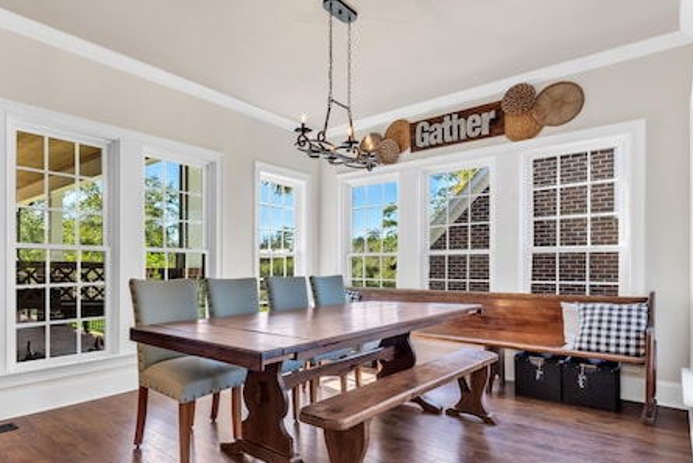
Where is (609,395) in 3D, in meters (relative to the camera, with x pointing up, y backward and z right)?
(-1.24, -3.59, 1.94)

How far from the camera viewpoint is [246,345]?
1890mm

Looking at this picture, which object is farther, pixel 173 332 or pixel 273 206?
pixel 273 206

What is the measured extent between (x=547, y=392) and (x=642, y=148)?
6.89 ft

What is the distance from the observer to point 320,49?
12.5 feet

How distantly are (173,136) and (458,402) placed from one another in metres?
3.37

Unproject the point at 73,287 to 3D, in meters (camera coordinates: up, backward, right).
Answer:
(-0.46, -3.44, -2.24)

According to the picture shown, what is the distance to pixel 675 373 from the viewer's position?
151 inches

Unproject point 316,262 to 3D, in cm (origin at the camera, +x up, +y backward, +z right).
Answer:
(-42, -594, -42)

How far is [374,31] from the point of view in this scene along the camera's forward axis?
11.9 feet

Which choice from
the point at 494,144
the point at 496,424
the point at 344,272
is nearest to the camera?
the point at 496,424

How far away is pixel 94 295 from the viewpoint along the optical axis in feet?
11.7

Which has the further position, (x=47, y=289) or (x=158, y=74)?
(x=158, y=74)

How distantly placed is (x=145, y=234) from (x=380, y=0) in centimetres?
268

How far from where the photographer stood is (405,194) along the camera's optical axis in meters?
5.34

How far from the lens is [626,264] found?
416 cm

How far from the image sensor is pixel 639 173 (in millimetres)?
4074

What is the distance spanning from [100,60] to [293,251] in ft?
9.90

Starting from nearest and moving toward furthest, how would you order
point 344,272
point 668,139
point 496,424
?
point 496,424 → point 668,139 → point 344,272

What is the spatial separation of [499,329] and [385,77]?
2600mm

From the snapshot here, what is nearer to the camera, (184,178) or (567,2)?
(567,2)

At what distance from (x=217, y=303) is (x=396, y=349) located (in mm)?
1448

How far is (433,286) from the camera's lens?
5.14m
